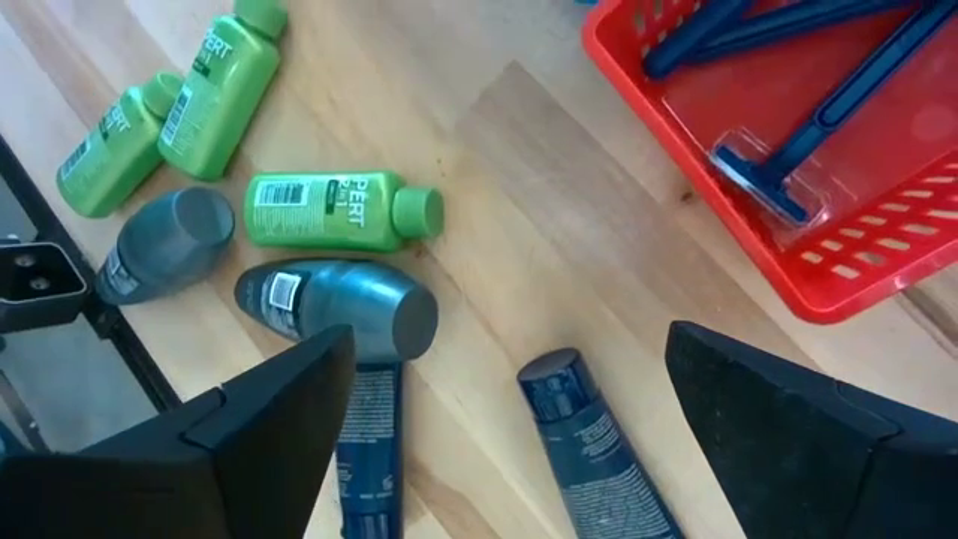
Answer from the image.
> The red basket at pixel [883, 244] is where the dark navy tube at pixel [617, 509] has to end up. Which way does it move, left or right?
right
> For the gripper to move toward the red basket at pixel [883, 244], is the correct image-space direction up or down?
up
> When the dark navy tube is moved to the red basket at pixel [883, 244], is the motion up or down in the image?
up
